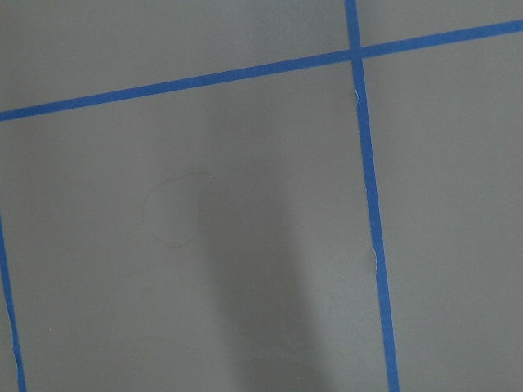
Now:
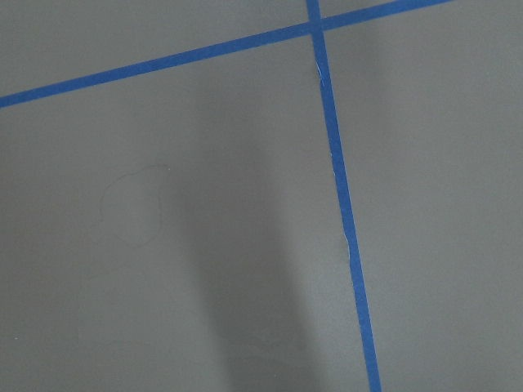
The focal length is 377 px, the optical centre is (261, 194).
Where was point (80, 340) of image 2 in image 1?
[113, 334]
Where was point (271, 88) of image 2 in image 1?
[311, 107]
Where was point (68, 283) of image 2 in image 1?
[106, 279]
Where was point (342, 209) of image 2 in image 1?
[372, 223]
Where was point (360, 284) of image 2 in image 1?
[385, 295]
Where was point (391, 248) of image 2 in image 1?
[416, 262]
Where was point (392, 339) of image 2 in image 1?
[413, 349]
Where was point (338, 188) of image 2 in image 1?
[369, 203]
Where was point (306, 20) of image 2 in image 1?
[347, 47]
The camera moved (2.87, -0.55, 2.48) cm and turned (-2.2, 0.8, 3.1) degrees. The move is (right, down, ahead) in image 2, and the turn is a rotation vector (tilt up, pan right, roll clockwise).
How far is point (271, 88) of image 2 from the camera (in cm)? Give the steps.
Same point in image 1: (311, 107)
Lens distortion: small
With the camera's turn undone = (311, 107) rotated by (2.2, -0.8, -3.1) degrees = (301, 89)
Shift in x = 301 − 271 = 30 px
Pixels from centre = 301 − 261 = 40 px
Depth = (focal length × move right − pixels from centre × move ahead) ÷ shift = (377 × 2.87 − 40 × 2.48) ÷ 30 = (1081.99 − 99.2) ÷ 30 = 982.79 ÷ 30 = 32.8 cm
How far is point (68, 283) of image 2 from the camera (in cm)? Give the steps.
Same point in image 1: (106, 279)
Lens distortion: small
With the camera's turn undone = (106, 279) rotated by (2.2, -0.8, -3.1) degrees = (106, 273)
Shift in x = 106 − 68 = 38 px
Pixels from centre = 106 − 261 = -155 px
Depth = (focal length × move right − pixels from centre × move ahead) ÷ shift = (377 × 2.87 − (-155) × 2.48) ÷ 38 = (1081.99 − (-384.4)) ÷ 38 = 1466.39 ÷ 38 = 38.6 cm
